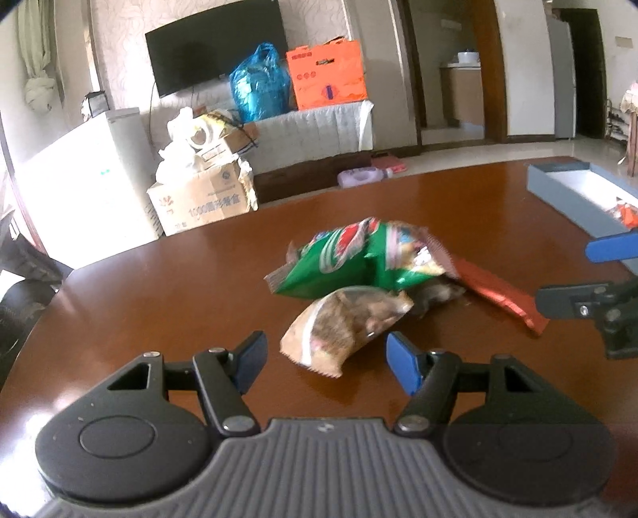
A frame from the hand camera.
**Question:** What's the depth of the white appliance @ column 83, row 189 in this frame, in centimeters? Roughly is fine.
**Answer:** 123

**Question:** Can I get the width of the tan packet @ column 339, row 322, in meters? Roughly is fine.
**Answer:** 0.04

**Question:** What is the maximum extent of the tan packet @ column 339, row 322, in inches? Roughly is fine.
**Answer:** 3

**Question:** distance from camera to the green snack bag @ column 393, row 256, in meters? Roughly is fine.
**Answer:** 0.21

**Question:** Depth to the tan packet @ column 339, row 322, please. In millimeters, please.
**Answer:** 191

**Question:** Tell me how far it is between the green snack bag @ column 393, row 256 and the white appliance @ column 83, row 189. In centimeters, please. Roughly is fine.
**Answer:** 182

